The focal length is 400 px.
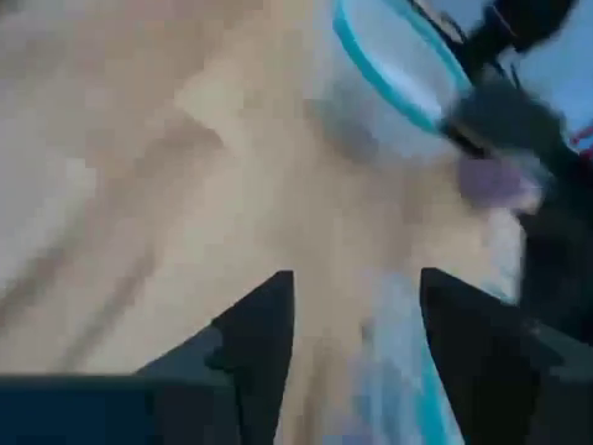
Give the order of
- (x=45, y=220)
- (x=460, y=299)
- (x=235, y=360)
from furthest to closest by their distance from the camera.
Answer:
(x=45, y=220)
(x=460, y=299)
(x=235, y=360)

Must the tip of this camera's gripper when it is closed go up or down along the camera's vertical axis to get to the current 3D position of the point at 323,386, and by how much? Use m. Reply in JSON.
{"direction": "down", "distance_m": 0.073}

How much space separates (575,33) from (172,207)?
1.182 metres

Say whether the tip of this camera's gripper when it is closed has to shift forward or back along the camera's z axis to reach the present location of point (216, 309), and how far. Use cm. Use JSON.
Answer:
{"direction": "forward", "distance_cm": 10.1}

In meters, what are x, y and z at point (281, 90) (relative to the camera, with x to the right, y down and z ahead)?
(-0.012, -0.105, 0.320)

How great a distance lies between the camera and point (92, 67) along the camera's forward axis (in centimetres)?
23.2

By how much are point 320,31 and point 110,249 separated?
303 mm

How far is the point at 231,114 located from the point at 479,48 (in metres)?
0.450

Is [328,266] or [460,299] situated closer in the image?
[460,299]

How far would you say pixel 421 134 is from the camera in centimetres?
29.4

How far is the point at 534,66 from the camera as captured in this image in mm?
1060

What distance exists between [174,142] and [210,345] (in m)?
0.197

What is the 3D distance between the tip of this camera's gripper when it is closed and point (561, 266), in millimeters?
96

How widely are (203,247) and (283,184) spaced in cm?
8.0

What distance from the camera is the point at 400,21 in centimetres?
35.6

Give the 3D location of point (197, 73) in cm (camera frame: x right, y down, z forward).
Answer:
(-6.7, -10.1, 27.6)

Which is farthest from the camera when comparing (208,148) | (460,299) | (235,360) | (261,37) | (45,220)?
(261,37)

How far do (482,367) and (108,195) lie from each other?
7.46 inches

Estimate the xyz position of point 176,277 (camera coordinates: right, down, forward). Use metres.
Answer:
(-0.060, 0.028, 0.205)

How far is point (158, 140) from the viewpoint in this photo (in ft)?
0.774

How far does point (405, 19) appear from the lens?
356 mm

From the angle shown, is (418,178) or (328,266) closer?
(328,266)

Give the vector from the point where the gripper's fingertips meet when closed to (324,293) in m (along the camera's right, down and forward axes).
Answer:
(0.000, 0.026, 0.145)

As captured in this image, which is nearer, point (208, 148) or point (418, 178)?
point (208, 148)

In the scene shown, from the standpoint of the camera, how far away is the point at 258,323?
0.074m

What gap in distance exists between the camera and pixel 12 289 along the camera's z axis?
0.545 ft

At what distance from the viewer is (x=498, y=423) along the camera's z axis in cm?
6.6
